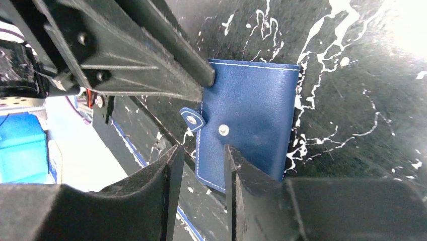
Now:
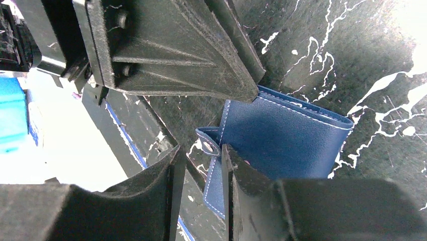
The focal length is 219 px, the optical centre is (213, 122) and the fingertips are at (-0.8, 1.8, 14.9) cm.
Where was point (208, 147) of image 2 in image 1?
[192, 121]
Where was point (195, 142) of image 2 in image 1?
[186, 130]
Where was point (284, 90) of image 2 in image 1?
[247, 59]
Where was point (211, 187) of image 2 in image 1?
[200, 160]
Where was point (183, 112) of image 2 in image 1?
[173, 105]
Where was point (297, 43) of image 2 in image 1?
[248, 18]
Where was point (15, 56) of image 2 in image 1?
[35, 86]
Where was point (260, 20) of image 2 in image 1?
[219, 9]
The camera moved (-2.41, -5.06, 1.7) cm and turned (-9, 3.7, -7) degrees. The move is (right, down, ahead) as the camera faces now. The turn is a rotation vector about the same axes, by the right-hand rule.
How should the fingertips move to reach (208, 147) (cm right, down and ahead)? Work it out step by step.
Same point in image 1: (192, 121)
Lens distortion: small
With the camera's turn undone = (192, 121) rotated by (9, -3.7, 7) degrees = (180, 83)
Disparity in y = 83 − 147 = -64 px
Pixels from centre = 83 − 122 = -39 px
Depth = (focal length × move down − pixels from centre × move ahead) / disparity = (219 × (-5.06) − (-39) × 1.7) / (-64) = (-1108.14 − (-66.3)) / (-64) = -1041.84 / (-64) = 16.3 cm
Right of the camera = (x − centre x) × depth / focal length = (208 − 213) × 16.3 / 219 = -0.4 cm
Down from the camera = (y − centre y) × depth / focal length = (147 − 122) × 16.3 / 219 = 1.9 cm
From the fingertips = (right, down, depth) − fingertips = (-0.4, 1.9, 16.3) − (-0.8, 1.8, 14.9) = (0.4, 0.1, 1.4) cm
If I closed now, would that point be between the fingertips? maybe
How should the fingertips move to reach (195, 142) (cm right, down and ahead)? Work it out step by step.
Same point in image 1: (186, 130)
Lens distortion: small
With the camera's turn undone = (186, 130) rotated by (9, -3.7, 7) degrees = (173, 91)
Disparity in y = 91 − 142 = -51 px
Pixels from centre = 91 − 122 = -31 px
Depth = (focal length × move down − pixels from centre × move ahead) / disparity = (219 × (-5.06) − (-31) × 1.7) / (-51) = (-1108.14 − (-52.7)) / (-51) = -1055.44 / (-51) = 20.7 cm
Right of the camera = (x − centre x) × depth / focal length = (195 − 213) × 20.7 / 219 = -1.7 cm
Down from the camera = (y − centre y) × depth / focal length = (142 − 122) × 20.7 / 219 = 1.9 cm
From the fingertips = (right, down, depth) − fingertips = (-1.7, 1.9, 20.7) − (-0.8, 1.8, 14.9) = (-0.9, 0.1, 5.8) cm
If I closed now, would that point be between the fingertips? no
